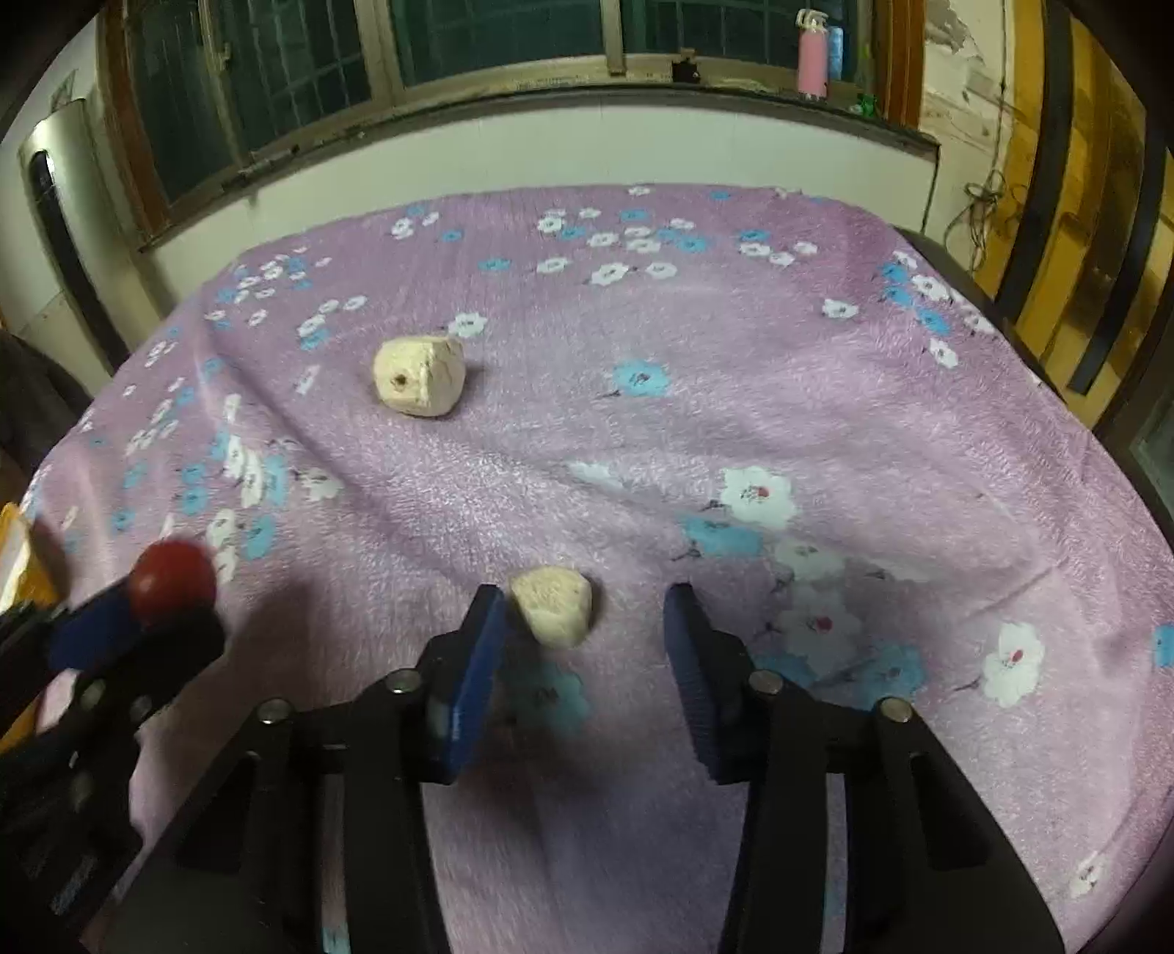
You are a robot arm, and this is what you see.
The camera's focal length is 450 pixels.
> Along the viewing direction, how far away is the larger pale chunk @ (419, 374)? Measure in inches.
6.1in
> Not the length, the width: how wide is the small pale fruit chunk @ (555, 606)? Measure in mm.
19mm
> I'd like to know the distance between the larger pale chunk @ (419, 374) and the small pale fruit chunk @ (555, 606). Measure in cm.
9.8cm
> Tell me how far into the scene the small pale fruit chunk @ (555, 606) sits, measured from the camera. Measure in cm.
11.0cm
